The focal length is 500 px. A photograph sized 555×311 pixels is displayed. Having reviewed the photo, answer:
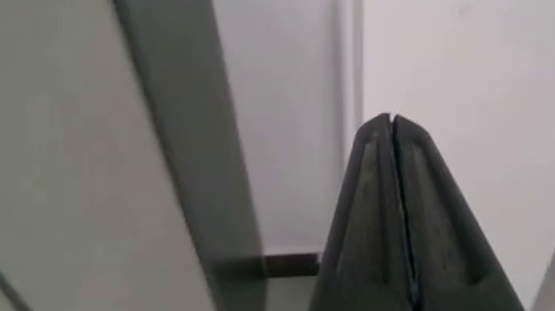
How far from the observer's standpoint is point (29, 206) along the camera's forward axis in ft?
1.725

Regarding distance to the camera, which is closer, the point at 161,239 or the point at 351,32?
the point at 351,32

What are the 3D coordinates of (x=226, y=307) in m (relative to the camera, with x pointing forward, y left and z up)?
(0.658, 0.063, -0.195)

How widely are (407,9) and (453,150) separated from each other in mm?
150

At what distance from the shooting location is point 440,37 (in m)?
0.376

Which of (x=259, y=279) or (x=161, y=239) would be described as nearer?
(x=161, y=239)

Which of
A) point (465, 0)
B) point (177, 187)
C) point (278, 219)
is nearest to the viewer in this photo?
point (465, 0)

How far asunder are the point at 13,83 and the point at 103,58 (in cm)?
7.9

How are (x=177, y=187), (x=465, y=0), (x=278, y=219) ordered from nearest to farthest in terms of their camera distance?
1. (x=465, y=0)
2. (x=177, y=187)
3. (x=278, y=219)

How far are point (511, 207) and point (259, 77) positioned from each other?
37.7cm

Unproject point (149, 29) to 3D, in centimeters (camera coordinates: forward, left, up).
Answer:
(42.9, 10.3, 10.4)

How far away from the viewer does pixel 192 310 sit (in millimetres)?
637

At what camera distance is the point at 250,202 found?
0.846 m

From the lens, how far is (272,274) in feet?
3.223

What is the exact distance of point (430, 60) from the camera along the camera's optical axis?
0.389 m

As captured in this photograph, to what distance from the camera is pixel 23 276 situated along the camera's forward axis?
1.966ft

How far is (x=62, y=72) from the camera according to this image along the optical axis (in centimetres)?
42.4

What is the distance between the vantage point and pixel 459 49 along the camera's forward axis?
1.251 ft

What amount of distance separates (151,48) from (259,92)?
0.984 feet

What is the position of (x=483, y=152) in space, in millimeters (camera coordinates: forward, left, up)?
(446, -194, 3)

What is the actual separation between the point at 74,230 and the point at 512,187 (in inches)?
17.73

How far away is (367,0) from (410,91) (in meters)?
0.089
